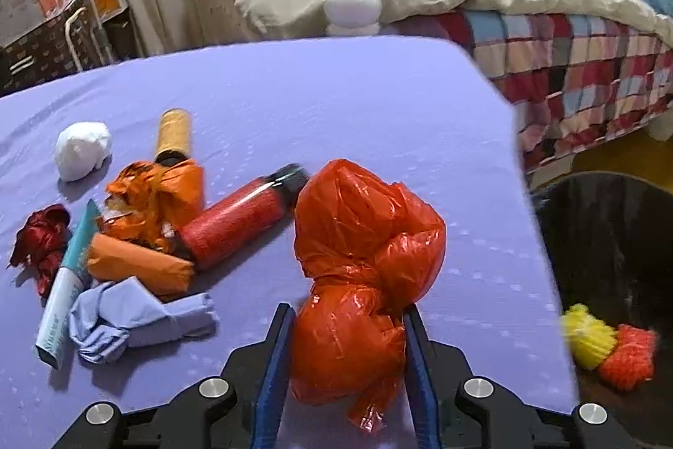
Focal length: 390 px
- Is the width of the red bottle at 265,199 above 50 mm? (yes/no)
- no
- How much distance lies between the orange wrapper at 113,259 and the black trash bin at 632,253, point to point? In millimetres, please. No need to be exact.
- 440 mm
- Compare the depth of the black trash bin at 632,253 and the orange wrapper at 113,259; which is closer to the camera?
- the orange wrapper
- What depth does the camera see the red bottle at 265,199 at? In millimetres, please. No need to be exact.
- 174 mm
